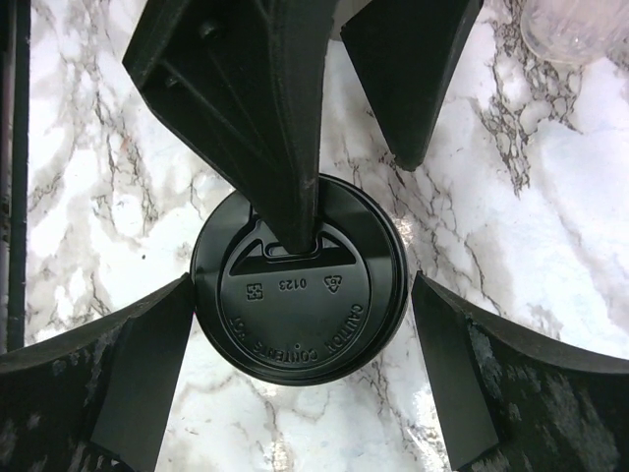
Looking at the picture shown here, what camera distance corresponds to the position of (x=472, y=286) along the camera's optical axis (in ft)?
0.826

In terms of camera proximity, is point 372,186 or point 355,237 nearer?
point 355,237

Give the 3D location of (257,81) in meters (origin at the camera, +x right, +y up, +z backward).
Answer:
(-0.016, 0.044, -0.107)

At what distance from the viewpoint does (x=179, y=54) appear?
4.31 inches

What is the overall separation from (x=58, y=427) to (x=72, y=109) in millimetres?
328

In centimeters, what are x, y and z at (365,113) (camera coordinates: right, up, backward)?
(3.5, 9.0, -27.9)

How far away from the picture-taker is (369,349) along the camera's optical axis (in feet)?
0.481

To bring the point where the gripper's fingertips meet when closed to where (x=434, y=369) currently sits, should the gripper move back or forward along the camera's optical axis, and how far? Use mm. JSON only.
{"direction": "back", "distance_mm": 24}

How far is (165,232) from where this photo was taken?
29.3 cm

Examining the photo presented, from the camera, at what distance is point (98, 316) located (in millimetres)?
294

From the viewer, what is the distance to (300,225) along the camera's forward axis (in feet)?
0.445

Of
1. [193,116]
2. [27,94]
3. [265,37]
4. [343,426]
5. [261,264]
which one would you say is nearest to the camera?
[265,37]

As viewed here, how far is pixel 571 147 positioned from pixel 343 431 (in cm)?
24.0

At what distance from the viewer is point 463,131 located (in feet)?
0.871

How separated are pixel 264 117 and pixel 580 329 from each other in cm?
23.7

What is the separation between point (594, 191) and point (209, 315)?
24.8 centimetres

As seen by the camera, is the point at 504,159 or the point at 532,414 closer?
the point at 532,414

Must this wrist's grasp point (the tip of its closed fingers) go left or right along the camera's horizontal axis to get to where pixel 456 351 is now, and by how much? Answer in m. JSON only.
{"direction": "right", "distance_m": 0.044}

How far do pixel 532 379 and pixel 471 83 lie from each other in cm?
25.1

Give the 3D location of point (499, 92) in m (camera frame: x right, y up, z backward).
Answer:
(0.126, 0.100, -0.265)

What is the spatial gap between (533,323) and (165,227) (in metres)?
0.265

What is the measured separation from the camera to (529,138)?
25.8cm

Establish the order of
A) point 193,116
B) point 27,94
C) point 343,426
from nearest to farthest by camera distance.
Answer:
point 193,116 → point 343,426 → point 27,94

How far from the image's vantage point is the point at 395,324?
0.493 ft

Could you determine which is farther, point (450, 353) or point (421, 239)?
point (421, 239)

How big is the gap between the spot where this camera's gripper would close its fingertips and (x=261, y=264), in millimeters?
18

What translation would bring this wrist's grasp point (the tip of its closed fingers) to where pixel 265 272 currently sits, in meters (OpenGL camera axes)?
(-0.014, 0.006, 0.000)
